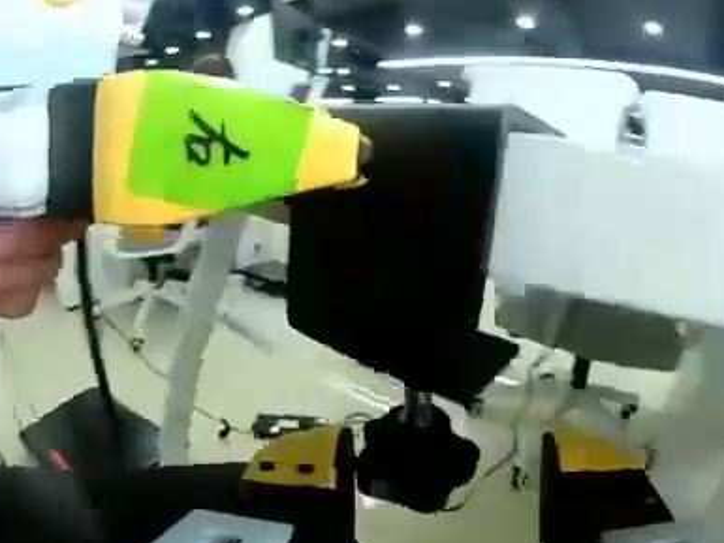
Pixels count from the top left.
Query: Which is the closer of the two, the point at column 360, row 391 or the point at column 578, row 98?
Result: The point at column 578, row 98.
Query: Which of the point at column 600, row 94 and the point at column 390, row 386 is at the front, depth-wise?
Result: The point at column 600, row 94.
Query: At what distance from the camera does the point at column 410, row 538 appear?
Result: ~28.4 inches.
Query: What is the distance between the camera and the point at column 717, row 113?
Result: ~20.6 inches.
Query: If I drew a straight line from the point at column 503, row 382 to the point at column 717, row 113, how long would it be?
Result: ~45.1 inches.
